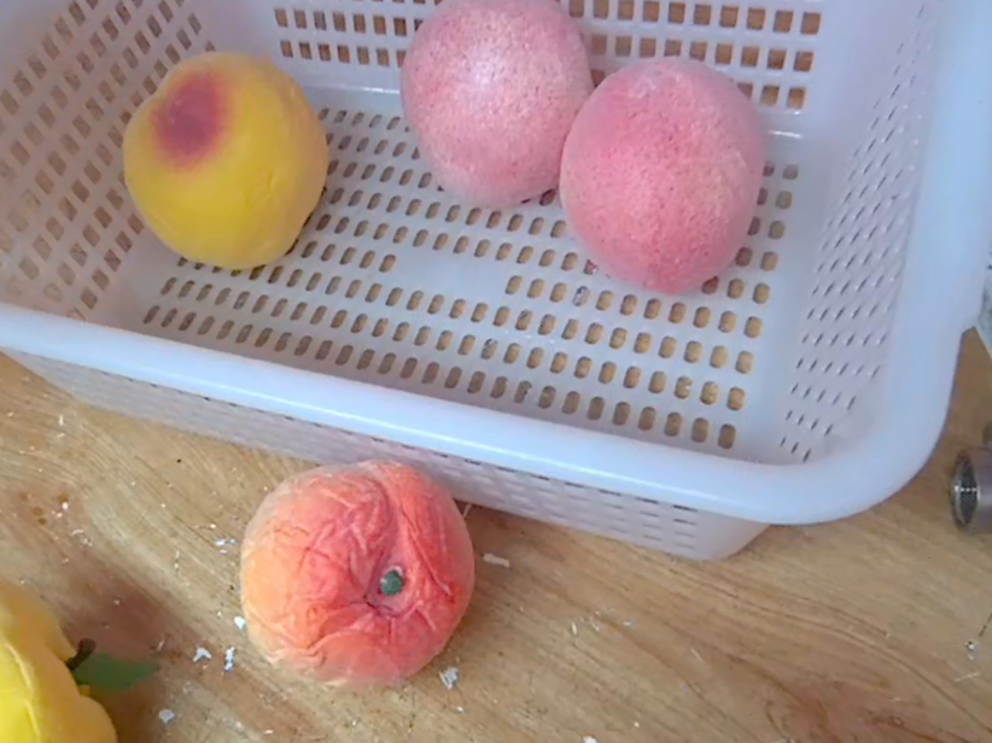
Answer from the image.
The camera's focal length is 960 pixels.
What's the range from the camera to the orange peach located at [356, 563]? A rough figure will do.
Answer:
11 inches from the camera.
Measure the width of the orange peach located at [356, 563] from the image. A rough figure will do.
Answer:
Roughly 3 inches.
